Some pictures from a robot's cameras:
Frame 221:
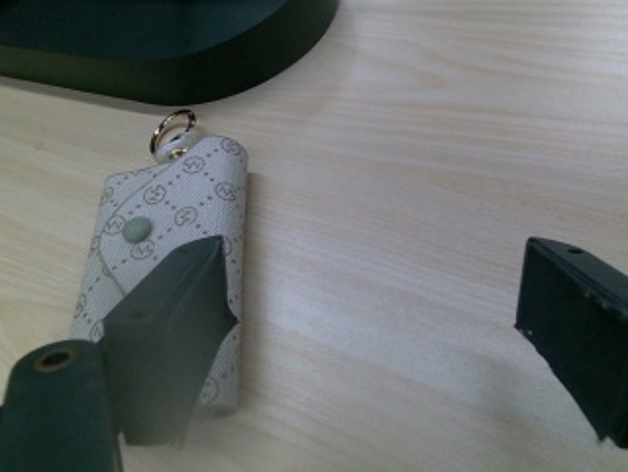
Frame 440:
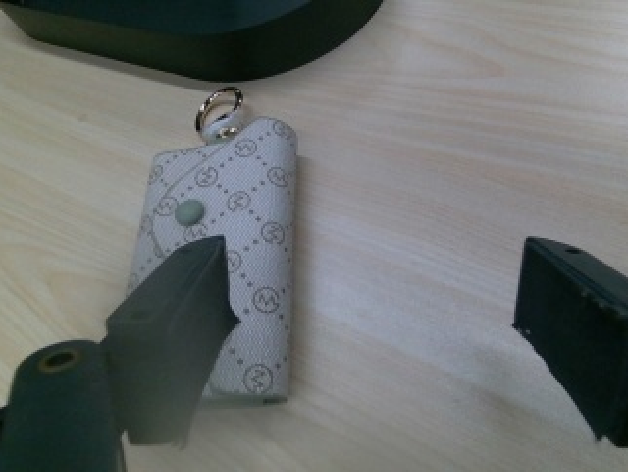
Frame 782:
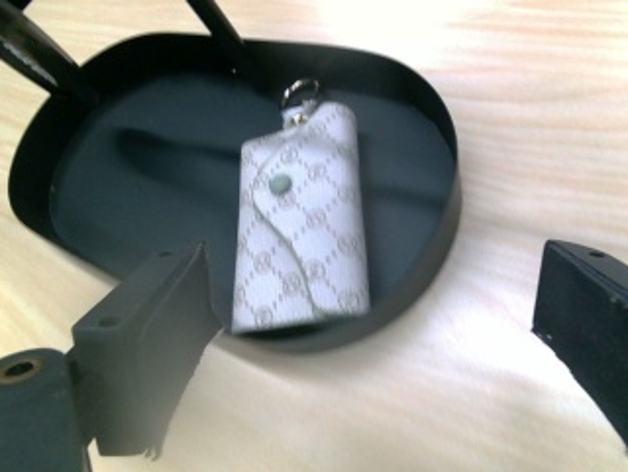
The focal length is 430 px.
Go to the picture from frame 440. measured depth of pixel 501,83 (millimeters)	182
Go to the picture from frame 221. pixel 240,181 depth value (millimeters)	173
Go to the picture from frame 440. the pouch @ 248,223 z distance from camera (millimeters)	150
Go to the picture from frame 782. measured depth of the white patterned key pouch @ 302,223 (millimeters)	183
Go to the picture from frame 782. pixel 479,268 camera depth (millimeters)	176
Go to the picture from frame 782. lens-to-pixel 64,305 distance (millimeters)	258
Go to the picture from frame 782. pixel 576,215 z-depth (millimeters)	170
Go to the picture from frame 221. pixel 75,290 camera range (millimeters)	186
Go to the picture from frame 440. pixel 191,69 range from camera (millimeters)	229
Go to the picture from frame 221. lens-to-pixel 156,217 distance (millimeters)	159
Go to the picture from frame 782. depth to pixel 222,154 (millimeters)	260
